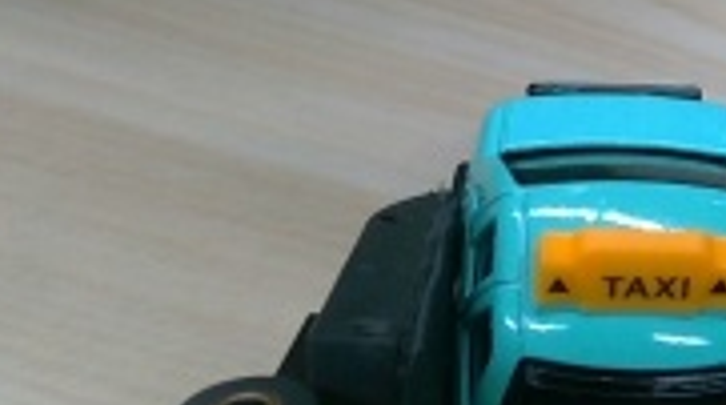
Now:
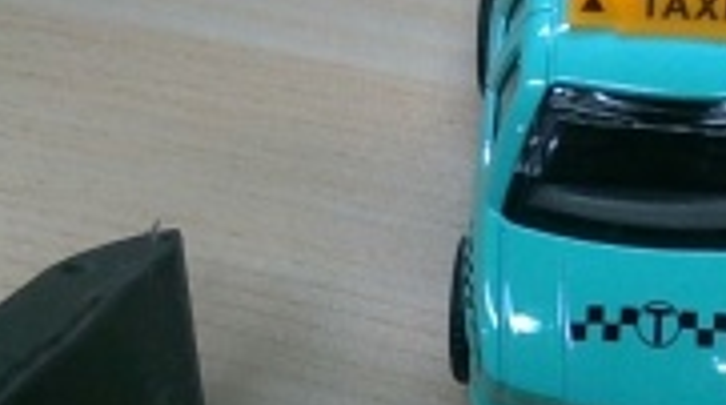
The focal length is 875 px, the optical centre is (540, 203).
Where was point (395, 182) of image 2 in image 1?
hidden
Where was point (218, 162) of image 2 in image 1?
hidden
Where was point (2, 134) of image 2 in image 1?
[193, 267]
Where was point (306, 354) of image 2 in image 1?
out of view
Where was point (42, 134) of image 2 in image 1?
[228, 269]
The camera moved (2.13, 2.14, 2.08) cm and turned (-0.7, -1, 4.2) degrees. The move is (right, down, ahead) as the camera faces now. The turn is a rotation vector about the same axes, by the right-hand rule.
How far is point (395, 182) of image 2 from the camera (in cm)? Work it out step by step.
Same point in image 1: hidden, so can't triangulate
Depth ≈ 11.3 cm
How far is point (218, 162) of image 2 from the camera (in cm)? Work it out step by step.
Same point in image 1: hidden, so can't triangulate
Depth ≈ 11.4 cm
